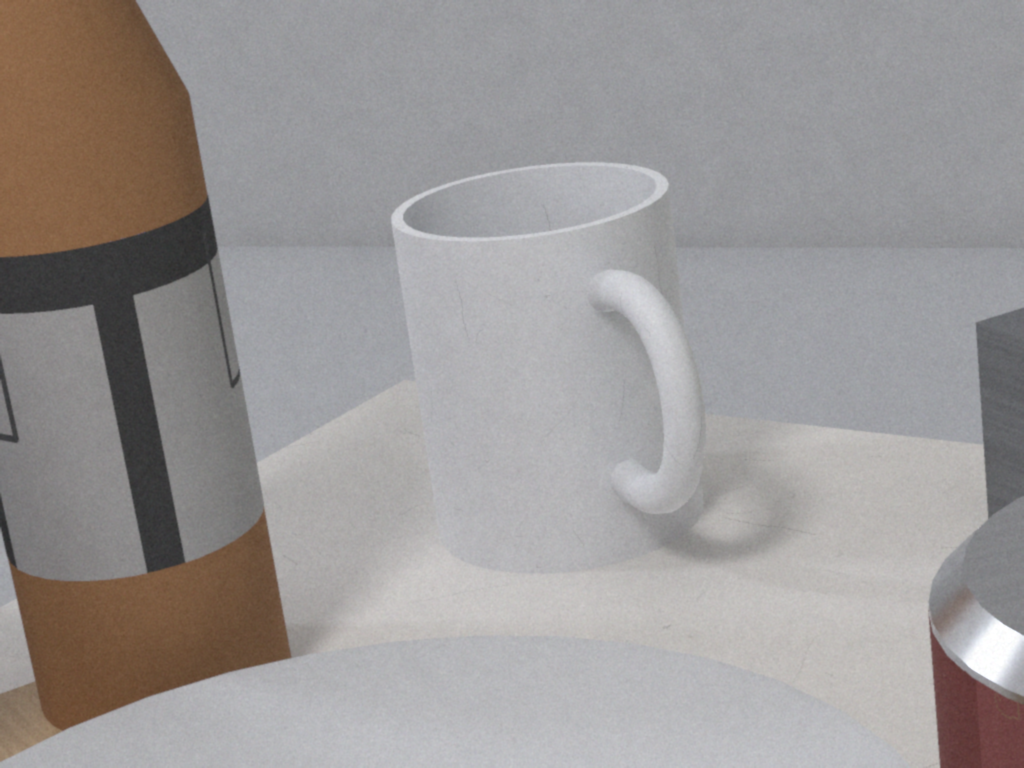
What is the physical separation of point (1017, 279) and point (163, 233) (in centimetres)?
284.6

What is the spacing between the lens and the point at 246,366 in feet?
10.781

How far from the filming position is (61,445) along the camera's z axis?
477 mm

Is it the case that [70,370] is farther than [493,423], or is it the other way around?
[493,423]

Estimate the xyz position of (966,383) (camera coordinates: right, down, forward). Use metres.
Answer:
(0.581, -0.001, 2.829)

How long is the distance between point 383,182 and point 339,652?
331.8cm

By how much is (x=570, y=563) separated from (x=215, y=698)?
0.378 feet

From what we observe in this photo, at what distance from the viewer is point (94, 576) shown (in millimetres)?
487

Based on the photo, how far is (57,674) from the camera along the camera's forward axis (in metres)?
0.503

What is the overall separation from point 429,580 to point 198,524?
0.090m

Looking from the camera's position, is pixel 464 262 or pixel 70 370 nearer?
pixel 70 370

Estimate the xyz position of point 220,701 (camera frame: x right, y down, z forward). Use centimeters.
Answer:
(-6.3, 6.8, 47.5)

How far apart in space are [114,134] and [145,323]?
0.135 ft

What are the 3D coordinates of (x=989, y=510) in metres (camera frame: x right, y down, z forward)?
(0.117, 0.031, 0.542)

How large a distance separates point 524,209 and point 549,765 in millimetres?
194

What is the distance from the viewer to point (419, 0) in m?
3.621

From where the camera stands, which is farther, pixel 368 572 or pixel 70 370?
pixel 368 572

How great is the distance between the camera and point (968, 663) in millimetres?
234

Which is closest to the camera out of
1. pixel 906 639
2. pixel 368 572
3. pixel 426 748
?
pixel 426 748

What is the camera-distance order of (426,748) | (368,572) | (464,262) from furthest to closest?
(368,572) > (464,262) > (426,748)

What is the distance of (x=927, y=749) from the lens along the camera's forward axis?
1.484ft

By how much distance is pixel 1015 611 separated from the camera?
0.771 feet

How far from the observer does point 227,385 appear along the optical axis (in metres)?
0.495
